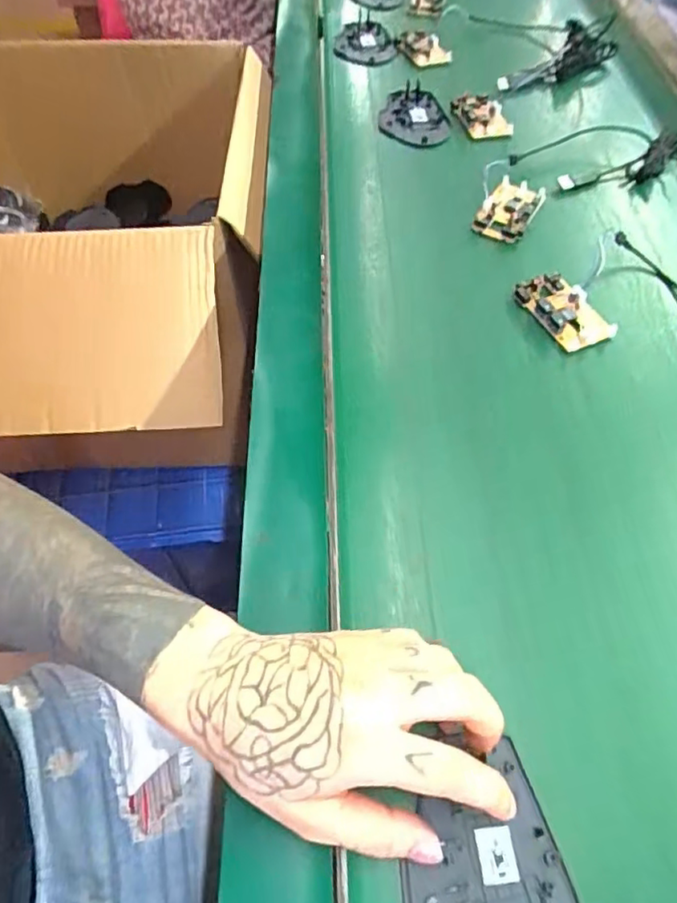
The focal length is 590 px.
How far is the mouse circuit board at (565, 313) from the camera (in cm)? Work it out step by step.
Opposite edges: (532, 278), (598, 344)
Physical size ≈ 7.4 cm
Size in pixels = sqrt((598 - 532)^2 + (344 - 278)^2) = 93 px
Depth = focal length * physical size / size in pixels = 590 * 7.4 / 93 = 46.9 cm
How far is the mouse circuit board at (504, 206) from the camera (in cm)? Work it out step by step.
Opposite edges: (525, 181), (488, 239)
Physical size ≈ 6.3 cm
Size in pixels = sqrt((525 - 488)^2 + (239 - 181)^2) = 69 px
Depth = focal length * physical size / size in pixels = 590 * 6.3 / 69 = 53.9 cm
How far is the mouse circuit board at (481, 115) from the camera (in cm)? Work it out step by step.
Opposite edges: (450, 103), (512, 135)
Physical size ≈ 7.5 cm
Size in pixels = sqrt((512 - 450)^2 + (135 - 103)^2) = 70 px
Depth = focal length * physical size / size in pixels = 590 * 7.5 / 70 = 63.2 cm
